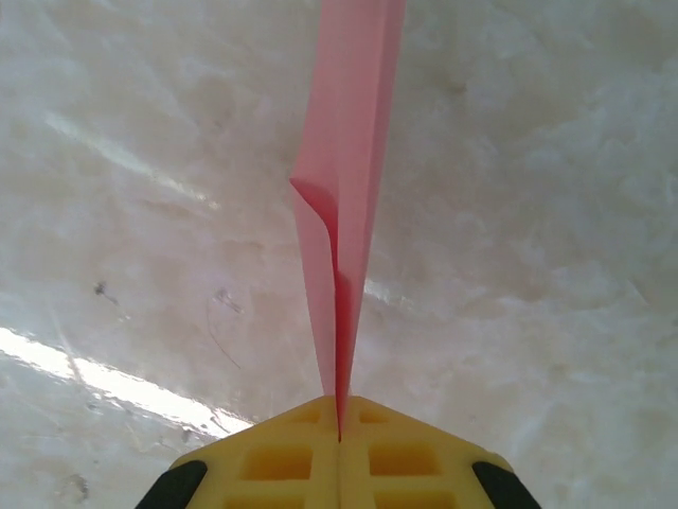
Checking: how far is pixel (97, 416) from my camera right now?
Approx. 19.4 centimetres.
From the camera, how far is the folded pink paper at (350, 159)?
Approx. 20.4 centimetres.
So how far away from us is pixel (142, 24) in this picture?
Approx. 17.7 centimetres.
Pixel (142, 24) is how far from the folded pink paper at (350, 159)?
Approx. 10.7 centimetres.
